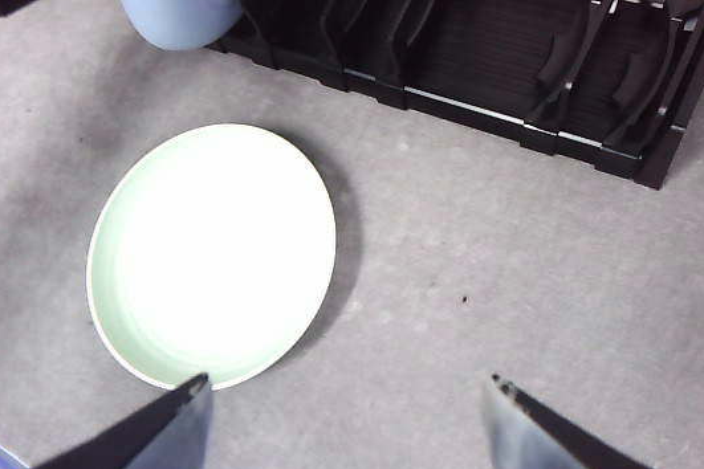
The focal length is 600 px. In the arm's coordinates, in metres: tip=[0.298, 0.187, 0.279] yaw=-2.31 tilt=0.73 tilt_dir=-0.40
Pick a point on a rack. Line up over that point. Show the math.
Rack: at (507, 64)
Where the gripper would land: (469, 438)
Gap right in the image: about 0.038 m
Gap up in the image: about 0.252 m
Image right, in the arm's axes = (cos(yaw), sin(yaw)) = (cos(-2.31), sin(-2.31)) = (-0.674, -0.739)
Image up, in the arm's axes = (-sin(yaw), cos(yaw)) = (0.739, -0.674)
Move = gap right * image right + gap up * image up = 0.038 * (-0.674, -0.739) + 0.252 * (0.739, -0.674) = (0.161, -0.198) m
Target = tip + move = (0.298, 0.187) + (0.161, -0.198) = (0.459, -0.011) m
Length of the move = sqrt(0.161^2 + (-0.198)^2) = 0.255 m
Lined up before the move (within 0.02 m)? 0.255 >= 0.02, so no
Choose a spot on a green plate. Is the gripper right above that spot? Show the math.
Green plate: at (211, 255)
Where the gripper would land: (469, 438)
Gap right in the image: about -0.189 m
Gap up in the image: about 0.135 m
Image right, in the arm's axes = (cos(yaw), sin(yaw)) = (cos(-2.31), sin(-2.31)) = (-0.674, -0.739)
Image up, in the arm's axes = (-sin(yaw), cos(yaw)) = (0.739, -0.674)
Move = gap right * image right + gap up * image up = -0.189 * (-0.674, -0.739) + 0.135 * (0.739, -0.674) = (0.227, 0.049) m
Target = tip + move = (0.298, 0.187) + (0.227, 0.049) = (0.525, 0.236) m
Length of the move = sqrt(0.227^2 + 0.049^2) = 0.232 m
Lined up (within 0.02 m)? 0.232 >= 0.02, so no
